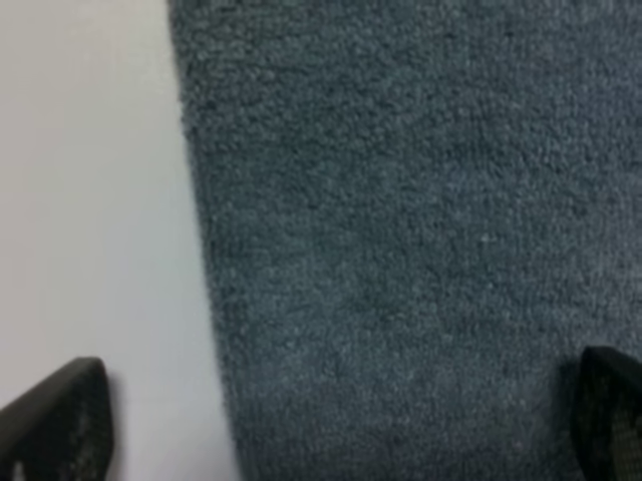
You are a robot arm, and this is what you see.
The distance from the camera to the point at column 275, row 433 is 12.5 cm.
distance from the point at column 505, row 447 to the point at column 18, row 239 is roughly 10.7 cm
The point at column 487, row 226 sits 12.2 cm from the camera.
